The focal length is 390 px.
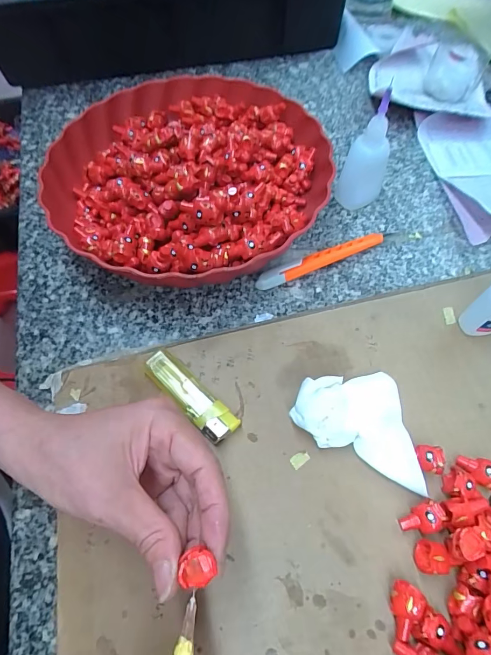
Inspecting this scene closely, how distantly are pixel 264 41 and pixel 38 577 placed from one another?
0.594 m

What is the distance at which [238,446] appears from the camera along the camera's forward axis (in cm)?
26.0

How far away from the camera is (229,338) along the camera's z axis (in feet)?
0.979

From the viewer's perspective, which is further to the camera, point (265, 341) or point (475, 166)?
point (475, 166)

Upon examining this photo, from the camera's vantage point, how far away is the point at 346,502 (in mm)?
243

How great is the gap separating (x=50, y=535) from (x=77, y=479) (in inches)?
3.78

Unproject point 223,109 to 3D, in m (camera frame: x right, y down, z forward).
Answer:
(-0.022, -0.213, 0.381)

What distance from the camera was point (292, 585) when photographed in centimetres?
22.3

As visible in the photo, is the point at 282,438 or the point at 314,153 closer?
the point at 282,438

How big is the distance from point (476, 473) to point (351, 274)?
17.3cm

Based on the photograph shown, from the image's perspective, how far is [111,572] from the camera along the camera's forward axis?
0.754 ft

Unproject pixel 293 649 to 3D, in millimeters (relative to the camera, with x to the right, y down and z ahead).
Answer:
(26, 173, 209)

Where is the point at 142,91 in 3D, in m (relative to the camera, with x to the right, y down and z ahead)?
(-0.103, -0.236, 0.389)

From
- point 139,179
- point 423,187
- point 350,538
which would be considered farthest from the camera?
point 423,187

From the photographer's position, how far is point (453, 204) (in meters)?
0.371

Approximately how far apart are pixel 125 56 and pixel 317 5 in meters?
0.240

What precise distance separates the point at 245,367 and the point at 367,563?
14.3 centimetres

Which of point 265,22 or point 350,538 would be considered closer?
point 350,538

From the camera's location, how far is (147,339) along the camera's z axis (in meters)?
0.310

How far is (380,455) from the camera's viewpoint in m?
0.249

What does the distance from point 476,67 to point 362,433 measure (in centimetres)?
42.8

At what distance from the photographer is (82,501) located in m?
0.181

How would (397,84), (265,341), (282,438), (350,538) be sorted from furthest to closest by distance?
(397,84) → (265,341) → (282,438) → (350,538)
